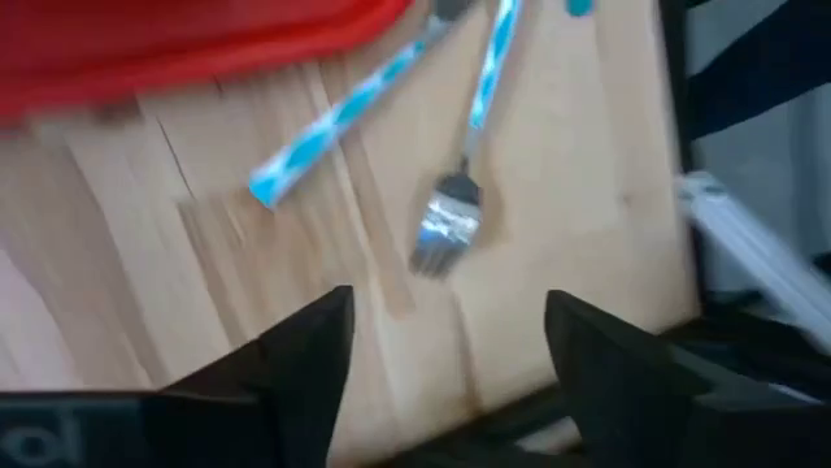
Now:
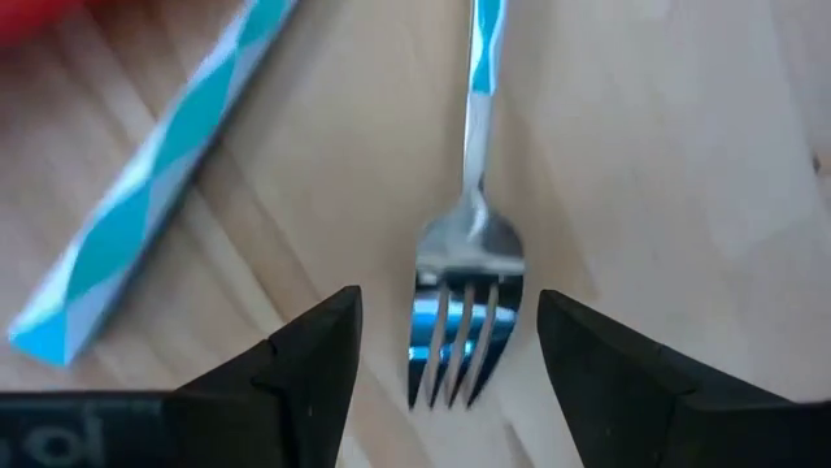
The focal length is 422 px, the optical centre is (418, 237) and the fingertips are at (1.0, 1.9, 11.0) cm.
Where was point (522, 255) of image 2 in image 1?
[480, 205]
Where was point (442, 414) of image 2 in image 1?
[421, 281]
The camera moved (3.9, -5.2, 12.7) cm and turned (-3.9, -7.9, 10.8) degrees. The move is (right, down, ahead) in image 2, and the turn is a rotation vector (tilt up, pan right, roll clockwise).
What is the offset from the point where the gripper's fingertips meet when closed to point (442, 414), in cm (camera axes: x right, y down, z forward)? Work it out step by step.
Match in image 1: (421, 281)
Lens distortion: small
With the camera's turn undone = (421, 281) rotated by (3.9, 7.9, -10.8) degrees = (485, 246)
Parallax in y = 246 - 414 = -168 px
Pixels from centre = 246 - 237 = 9 px
Depth = (focal length × move down - pixels from centre × move ahead) / parallax = (422 × (-5.2) - 9 × 12.7) / (-168) = (-2194.4 - 114.3) / (-168) = -2308.7 / (-168) = 13.7 cm
Right of the camera = (x - centre x) × depth / focal length = (442 - 418) × 13.7 / 422 = 0.8 cm
Down from the camera = (y - centre y) × depth / focal length = (414 - 237) × 13.7 / 422 = 5.7 cm
From the fingertips = (right, down, depth) - fingertips = (0.8, 5.7, 13.7) - (1.0, 1.9, 11.0) = (-0.2, 3.8, 2.7) cm
Is that point where the fingertips would close? no
